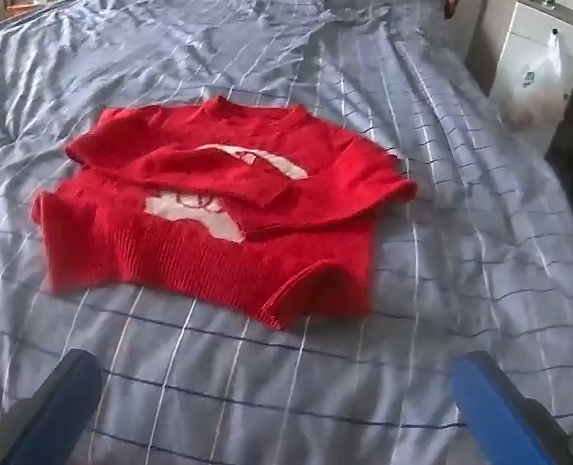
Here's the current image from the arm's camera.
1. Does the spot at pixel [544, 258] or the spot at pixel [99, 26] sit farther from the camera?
the spot at pixel [99, 26]
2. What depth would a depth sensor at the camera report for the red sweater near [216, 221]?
38.8 cm
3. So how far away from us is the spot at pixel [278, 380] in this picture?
28.9 cm
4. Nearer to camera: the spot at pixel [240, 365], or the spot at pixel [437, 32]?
the spot at pixel [240, 365]
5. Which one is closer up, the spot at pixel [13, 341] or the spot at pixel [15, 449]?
the spot at pixel [15, 449]
